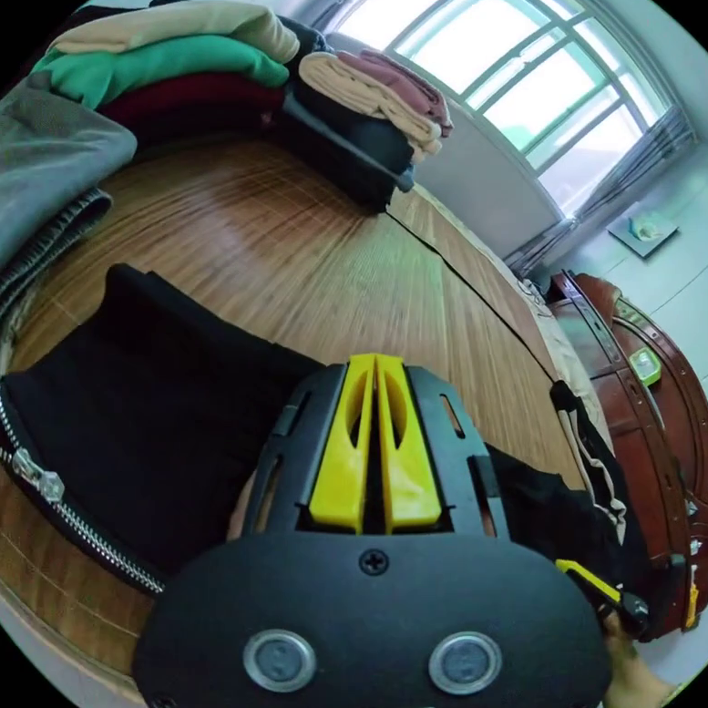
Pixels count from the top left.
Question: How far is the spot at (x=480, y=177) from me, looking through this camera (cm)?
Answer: 169.7cm

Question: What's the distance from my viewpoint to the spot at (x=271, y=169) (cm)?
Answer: 39.4cm

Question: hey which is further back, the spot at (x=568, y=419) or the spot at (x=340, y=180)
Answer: the spot at (x=568, y=419)

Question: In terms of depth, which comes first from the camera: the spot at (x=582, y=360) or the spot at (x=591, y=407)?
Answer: the spot at (x=591, y=407)

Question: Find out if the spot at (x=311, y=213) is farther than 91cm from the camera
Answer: no

